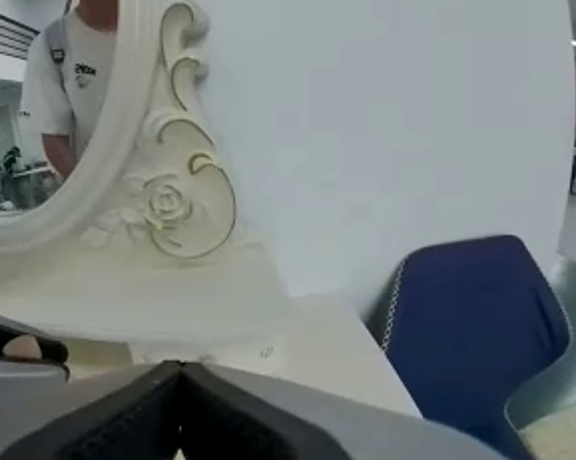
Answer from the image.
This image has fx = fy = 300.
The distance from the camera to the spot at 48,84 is 29.2 cm.
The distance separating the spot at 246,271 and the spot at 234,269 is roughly 1.6 cm.
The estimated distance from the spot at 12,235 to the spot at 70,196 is 11.3 cm.
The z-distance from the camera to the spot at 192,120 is 31.4 cm.
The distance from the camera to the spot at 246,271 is 39.0 cm.
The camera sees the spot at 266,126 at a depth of 35.0 cm.
